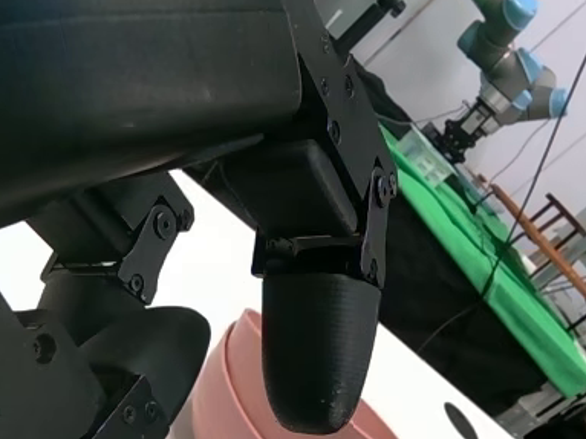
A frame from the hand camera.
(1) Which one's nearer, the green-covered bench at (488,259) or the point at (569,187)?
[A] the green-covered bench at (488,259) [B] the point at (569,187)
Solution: [A]
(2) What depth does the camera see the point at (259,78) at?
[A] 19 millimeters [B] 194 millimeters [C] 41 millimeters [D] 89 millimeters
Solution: [D]
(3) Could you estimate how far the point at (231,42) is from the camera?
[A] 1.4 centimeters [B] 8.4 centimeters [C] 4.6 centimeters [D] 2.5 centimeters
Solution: [B]
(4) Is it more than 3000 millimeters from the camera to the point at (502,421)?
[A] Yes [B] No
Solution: [B]
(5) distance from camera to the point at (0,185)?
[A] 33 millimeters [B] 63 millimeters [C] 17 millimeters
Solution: [B]
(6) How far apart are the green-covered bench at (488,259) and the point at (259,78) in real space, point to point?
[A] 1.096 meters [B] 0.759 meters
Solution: [A]
